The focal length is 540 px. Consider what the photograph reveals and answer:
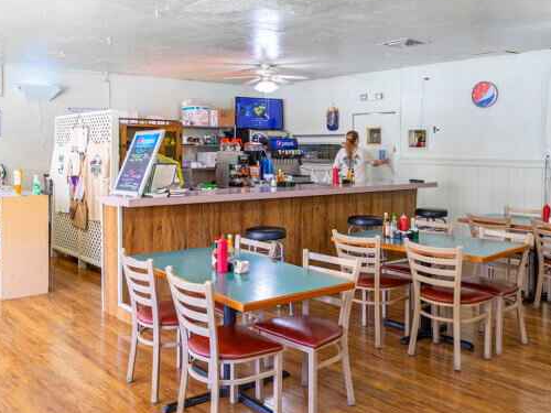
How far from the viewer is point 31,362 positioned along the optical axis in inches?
149

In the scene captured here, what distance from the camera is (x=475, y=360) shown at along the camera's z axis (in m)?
4.13

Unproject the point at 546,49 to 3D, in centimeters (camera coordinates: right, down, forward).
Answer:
(345, -203, 733)

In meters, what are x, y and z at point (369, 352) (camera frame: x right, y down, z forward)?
(0.70, 1.11, 4.20)

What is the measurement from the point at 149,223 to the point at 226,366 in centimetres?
172

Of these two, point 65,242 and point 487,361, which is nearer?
point 487,361

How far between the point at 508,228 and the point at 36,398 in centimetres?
467

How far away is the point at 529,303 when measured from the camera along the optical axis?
5753mm

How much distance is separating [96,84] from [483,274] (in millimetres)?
6421

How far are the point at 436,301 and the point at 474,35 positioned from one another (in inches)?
148

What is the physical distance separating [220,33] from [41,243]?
3.01 meters

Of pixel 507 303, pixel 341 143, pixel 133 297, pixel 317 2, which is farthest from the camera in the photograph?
pixel 341 143

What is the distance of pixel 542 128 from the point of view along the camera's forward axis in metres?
7.48

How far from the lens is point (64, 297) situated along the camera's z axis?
553cm

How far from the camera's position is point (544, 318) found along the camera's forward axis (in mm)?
5230

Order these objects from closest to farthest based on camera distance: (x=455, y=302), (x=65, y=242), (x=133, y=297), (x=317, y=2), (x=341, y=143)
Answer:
1. (x=133, y=297)
2. (x=455, y=302)
3. (x=317, y=2)
4. (x=65, y=242)
5. (x=341, y=143)

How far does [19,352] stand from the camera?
3.96m

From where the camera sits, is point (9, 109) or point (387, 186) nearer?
point (387, 186)

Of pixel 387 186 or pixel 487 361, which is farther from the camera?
pixel 387 186

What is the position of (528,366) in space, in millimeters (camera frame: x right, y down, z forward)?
(1781, 1133, 4050)

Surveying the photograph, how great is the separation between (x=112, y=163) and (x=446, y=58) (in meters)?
4.99

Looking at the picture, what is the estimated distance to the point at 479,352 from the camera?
4287 millimetres

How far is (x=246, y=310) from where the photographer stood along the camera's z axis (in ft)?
8.62
